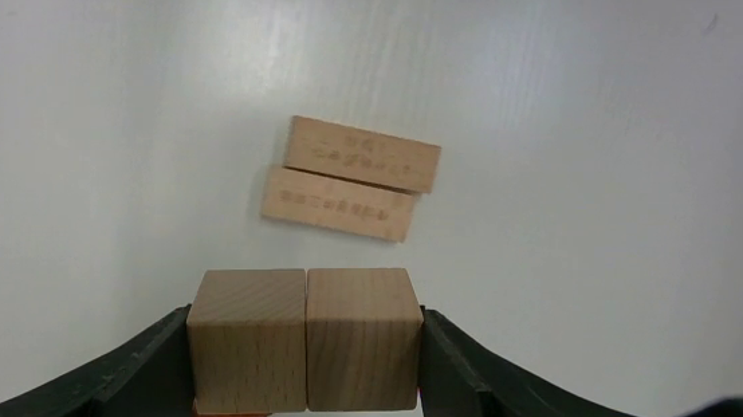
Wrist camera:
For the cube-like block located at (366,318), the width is twenty-eight millimetres.
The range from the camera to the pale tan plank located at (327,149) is two hundred fifty-five millimetres.
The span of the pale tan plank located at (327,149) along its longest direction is seventy-four millimetres.
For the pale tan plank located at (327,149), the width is twenty-five millimetres.
